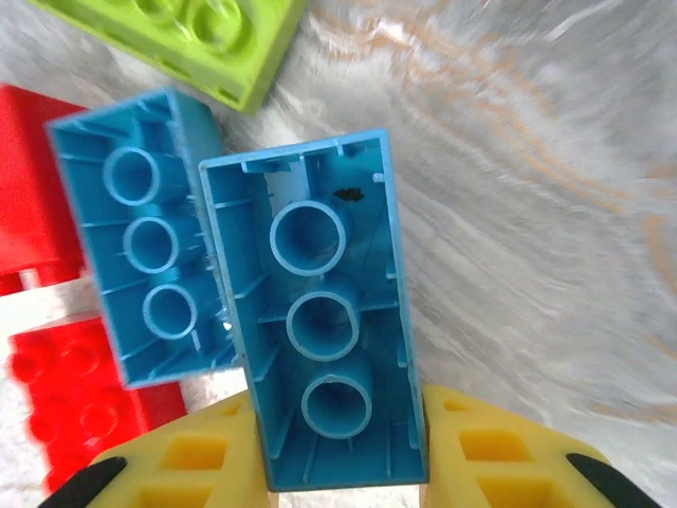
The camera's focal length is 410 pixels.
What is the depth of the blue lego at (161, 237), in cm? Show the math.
True size ≈ 6.3 cm
Endpoints: (125, 101), (198, 373)
Size in the image = sqrt((198 - 125)^2 + (373 - 101)^2) = 282 px
Distance = focal length * true size / size in the image = 410 * 6.3 / 282 = 9.2 cm
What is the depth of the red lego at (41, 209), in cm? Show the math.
True size ≈ 4.3 cm
Endpoints: (41, 95), (41, 285)
Size in the image = 285 - 95 = 190 px
Distance = focal length * true size / size in the image = 410 * 4.3 / 190 = 9.3 cm
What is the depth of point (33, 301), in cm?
12.5
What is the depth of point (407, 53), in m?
0.102
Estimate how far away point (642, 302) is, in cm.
10.2
